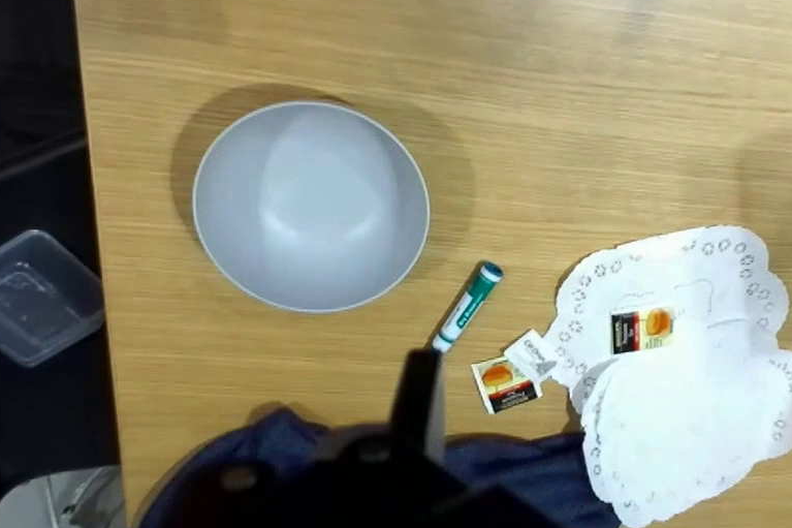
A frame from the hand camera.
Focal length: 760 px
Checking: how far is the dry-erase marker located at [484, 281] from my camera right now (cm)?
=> About 67 cm.
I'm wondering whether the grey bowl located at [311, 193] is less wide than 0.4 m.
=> Yes.
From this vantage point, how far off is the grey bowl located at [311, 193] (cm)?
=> About 62 cm.
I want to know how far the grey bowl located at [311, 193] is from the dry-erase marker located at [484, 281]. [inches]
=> That's roughly 7 in.
